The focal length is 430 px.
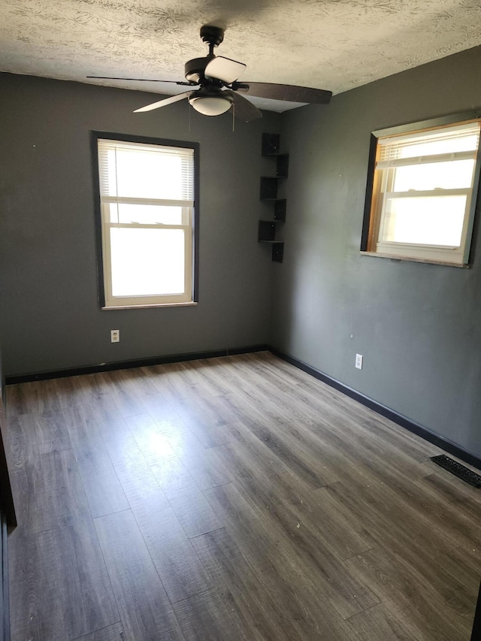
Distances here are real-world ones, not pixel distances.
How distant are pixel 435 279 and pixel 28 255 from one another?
3.17 metres

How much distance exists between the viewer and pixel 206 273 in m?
4.33

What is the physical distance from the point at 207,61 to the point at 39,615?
8.03 feet

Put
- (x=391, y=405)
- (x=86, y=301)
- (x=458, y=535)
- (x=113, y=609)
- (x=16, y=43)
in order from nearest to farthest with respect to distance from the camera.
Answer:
(x=113, y=609) < (x=458, y=535) < (x=16, y=43) < (x=391, y=405) < (x=86, y=301)

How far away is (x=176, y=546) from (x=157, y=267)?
273 cm

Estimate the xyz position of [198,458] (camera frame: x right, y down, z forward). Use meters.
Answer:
(-0.26, 0.85, 2.64)

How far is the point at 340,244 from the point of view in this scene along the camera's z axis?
368 cm

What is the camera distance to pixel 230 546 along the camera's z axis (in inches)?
76.6

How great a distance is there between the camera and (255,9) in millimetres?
2105

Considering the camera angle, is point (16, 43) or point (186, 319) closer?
point (16, 43)

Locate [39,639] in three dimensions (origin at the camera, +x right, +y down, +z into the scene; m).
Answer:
(-0.70, 1.12, 1.49)

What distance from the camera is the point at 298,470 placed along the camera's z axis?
101 inches

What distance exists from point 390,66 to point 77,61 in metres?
2.14

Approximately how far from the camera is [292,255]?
434 centimetres

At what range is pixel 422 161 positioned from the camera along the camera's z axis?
9.57ft

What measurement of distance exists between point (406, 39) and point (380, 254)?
54.3 inches

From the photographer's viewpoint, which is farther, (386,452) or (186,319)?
(186,319)

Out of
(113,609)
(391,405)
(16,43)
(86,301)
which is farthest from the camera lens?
(86,301)

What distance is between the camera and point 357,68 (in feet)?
9.61

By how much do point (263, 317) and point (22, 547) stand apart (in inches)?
129

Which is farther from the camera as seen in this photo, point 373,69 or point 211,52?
point 373,69

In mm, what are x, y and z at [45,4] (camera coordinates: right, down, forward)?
(-969, -1569, 2115)

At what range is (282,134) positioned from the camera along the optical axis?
4.34 metres
